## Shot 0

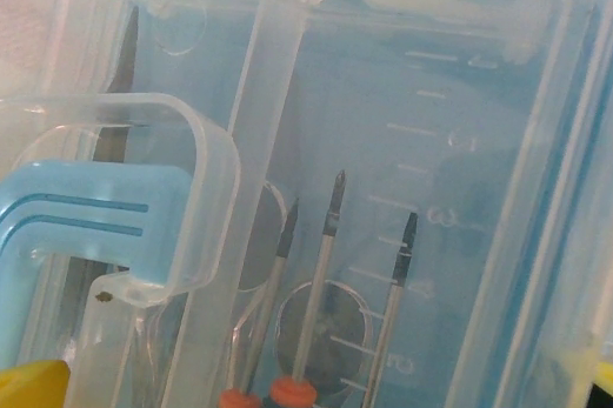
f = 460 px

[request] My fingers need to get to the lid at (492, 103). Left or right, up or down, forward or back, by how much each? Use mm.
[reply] You'd move 71 mm to the right, 32 mm up and 105 mm forward.
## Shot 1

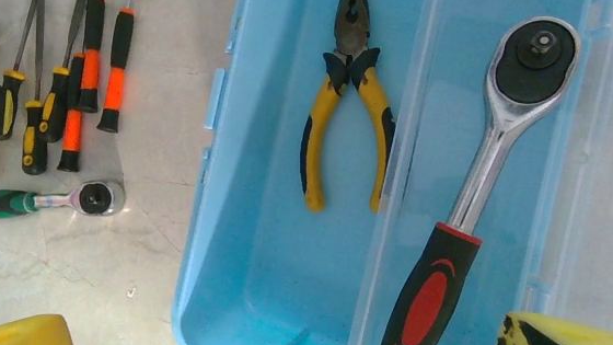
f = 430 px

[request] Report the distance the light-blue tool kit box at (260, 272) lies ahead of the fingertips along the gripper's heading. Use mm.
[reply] 154 mm along the approach axis.
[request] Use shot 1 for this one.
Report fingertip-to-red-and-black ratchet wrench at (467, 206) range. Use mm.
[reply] 101 mm away.
